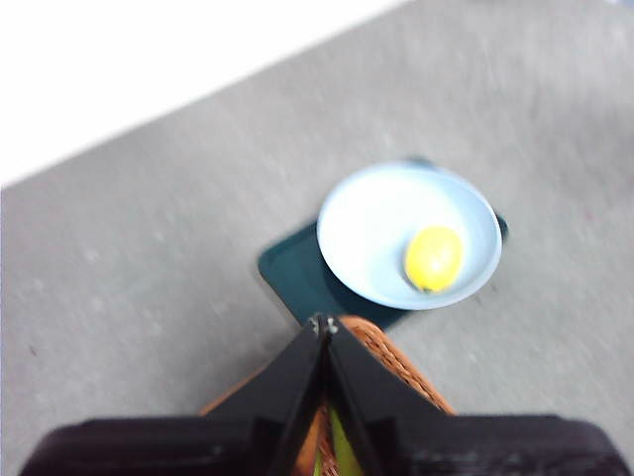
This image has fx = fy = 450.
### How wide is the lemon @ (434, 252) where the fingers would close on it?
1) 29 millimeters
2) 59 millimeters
2

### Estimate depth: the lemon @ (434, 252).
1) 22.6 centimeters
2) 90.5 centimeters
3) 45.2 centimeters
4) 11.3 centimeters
3

